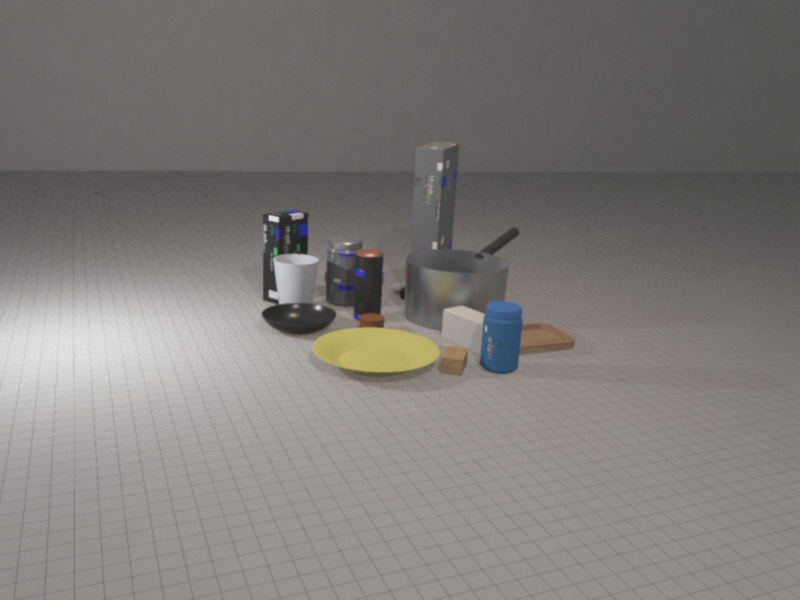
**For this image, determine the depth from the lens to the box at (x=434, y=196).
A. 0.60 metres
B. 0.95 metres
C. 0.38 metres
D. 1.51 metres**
D

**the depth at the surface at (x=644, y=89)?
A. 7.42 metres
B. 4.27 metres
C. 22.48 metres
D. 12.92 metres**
B

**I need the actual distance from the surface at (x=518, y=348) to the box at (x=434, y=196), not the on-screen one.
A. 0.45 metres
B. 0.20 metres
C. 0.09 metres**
A

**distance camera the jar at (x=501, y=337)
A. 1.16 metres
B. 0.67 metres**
A

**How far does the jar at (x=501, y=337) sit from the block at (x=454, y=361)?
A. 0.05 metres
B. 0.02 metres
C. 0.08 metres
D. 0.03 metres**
C

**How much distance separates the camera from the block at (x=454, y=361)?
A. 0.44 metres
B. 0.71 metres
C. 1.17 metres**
C

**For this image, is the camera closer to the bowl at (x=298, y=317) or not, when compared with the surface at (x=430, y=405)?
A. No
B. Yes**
A

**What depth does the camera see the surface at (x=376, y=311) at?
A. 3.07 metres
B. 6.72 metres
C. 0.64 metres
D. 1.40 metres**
D

